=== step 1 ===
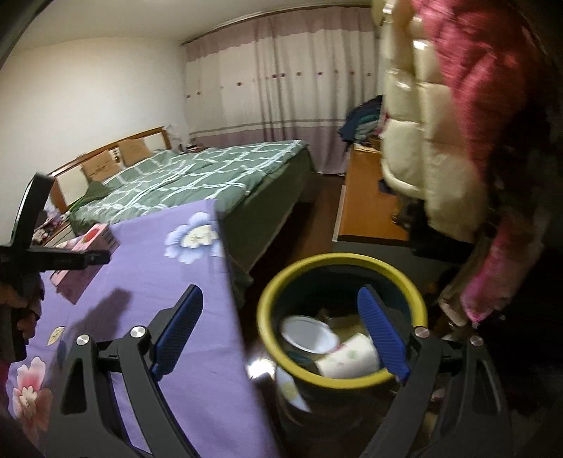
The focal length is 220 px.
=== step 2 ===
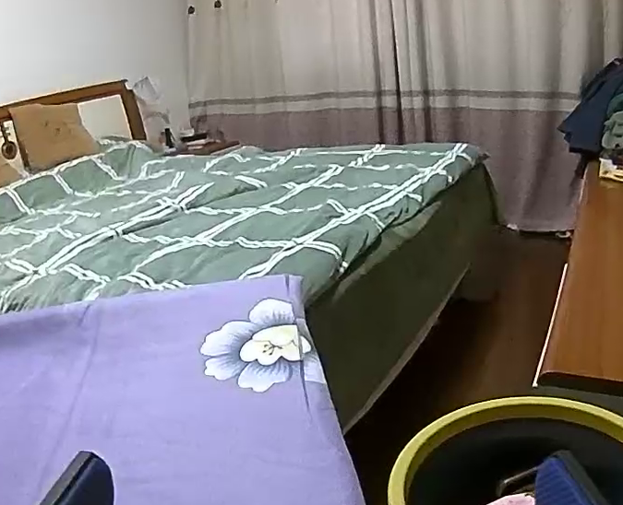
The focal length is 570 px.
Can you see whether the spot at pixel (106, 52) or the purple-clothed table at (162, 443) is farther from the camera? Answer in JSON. {"estimate": "spot at pixel (106, 52)"}
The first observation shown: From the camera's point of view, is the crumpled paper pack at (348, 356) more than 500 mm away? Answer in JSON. {"estimate": false}
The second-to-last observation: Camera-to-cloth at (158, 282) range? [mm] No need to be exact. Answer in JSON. {"estimate_mm": 276}
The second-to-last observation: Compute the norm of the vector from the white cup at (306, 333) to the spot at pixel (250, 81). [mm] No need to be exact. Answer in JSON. {"estimate_mm": 3249}
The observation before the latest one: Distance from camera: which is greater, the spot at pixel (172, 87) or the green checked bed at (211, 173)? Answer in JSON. {"estimate": "spot at pixel (172, 87)"}
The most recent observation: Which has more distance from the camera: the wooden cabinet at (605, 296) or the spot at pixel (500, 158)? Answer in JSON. {"estimate": "spot at pixel (500, 158)"}
